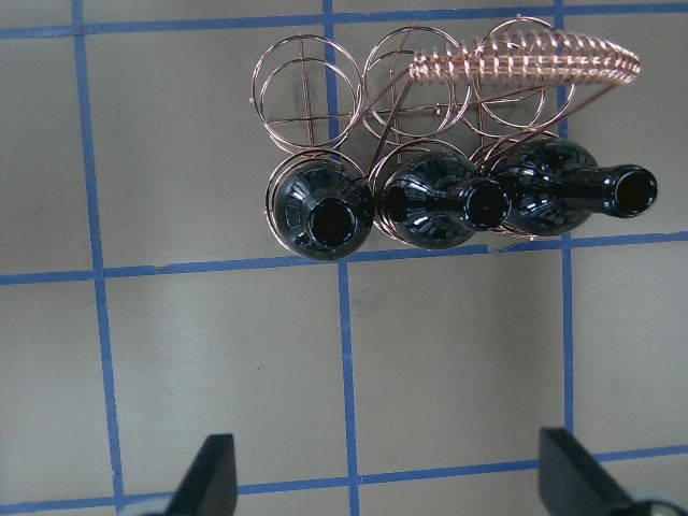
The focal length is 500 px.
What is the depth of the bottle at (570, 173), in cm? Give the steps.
Actual size ~ 5.9 cm
Endpoints: (563, 140), (582, 221)
Size in the image = sqrt((582 - 563)**2 + (221 - 140)**2) = 83 px
Depth = focal length * actual size / size in the image = 500 * 5.9 / 83 = 35.5 cm
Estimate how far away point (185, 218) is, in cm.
49.8
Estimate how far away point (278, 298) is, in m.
0.511
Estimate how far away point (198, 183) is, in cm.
49.6
